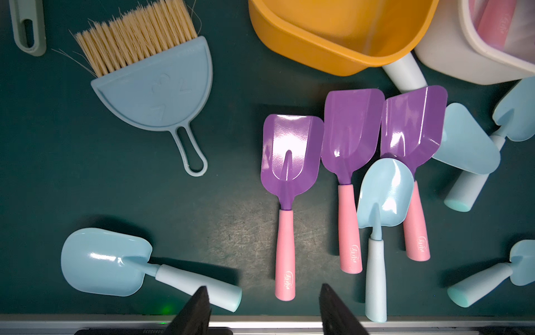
[request] what sideways move puts the gripper in line with the pale blue shovel @ (384,191)?
[reply] right by 15.2cm
[request] what sideways move puts the gripper in line with the light blue dustpan @ (155,93)?
[reply] left by 11.2cm
[request] tell me up or down in the wrist image to point at the light blue dustpan @ (155,93)
[reply] up
